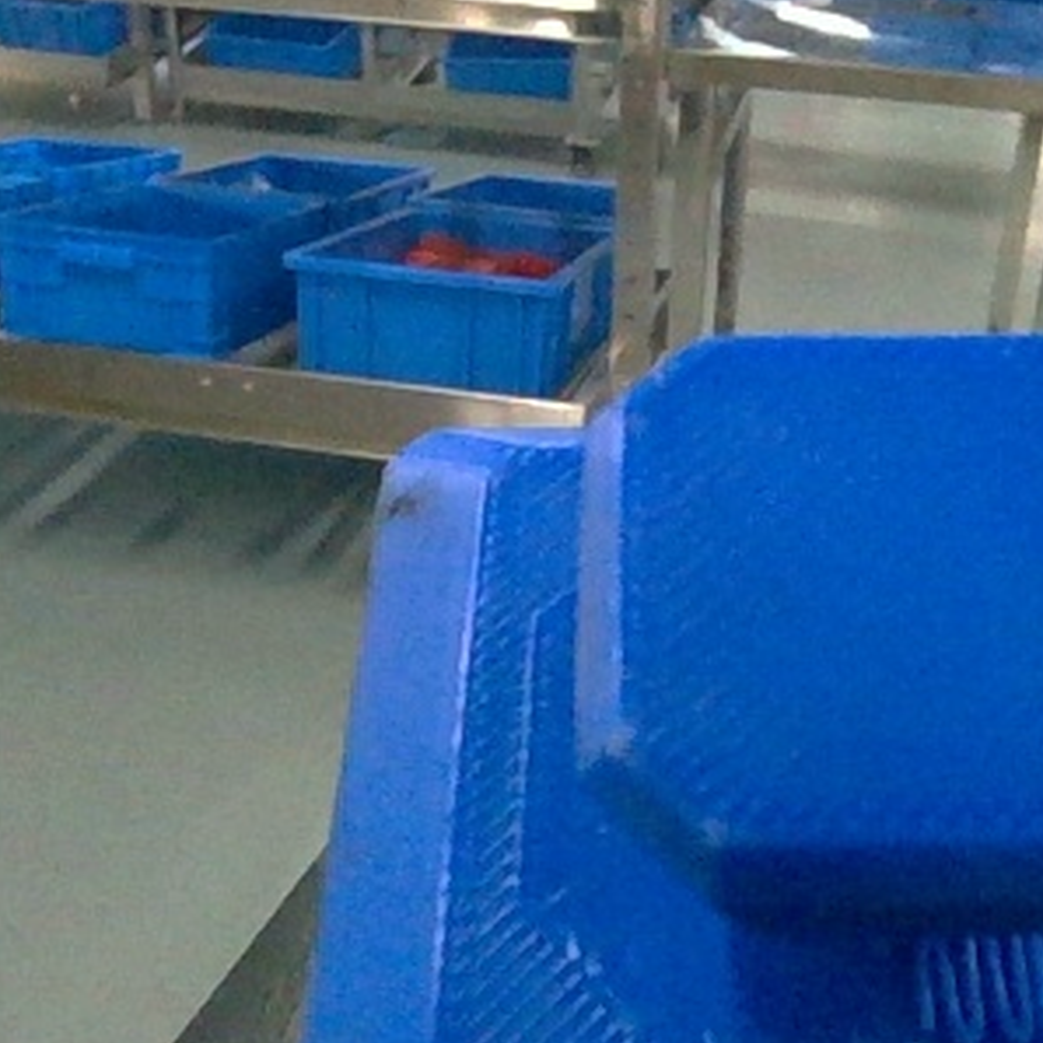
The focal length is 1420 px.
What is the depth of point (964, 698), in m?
0.059
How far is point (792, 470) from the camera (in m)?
0.065
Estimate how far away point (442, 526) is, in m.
0.073
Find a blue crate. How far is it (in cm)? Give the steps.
Position in the image: (390, 320)
Opposite edges: (300, 278), (606, 312)
Apparent size = √((606 - 300)² + (312 - 278)²) = 308 px
Physical size ≈ 41.2 cm
Depth = focal length · physical size / apparent size = 1420 · 41.2 / 308 = 189.9 cm
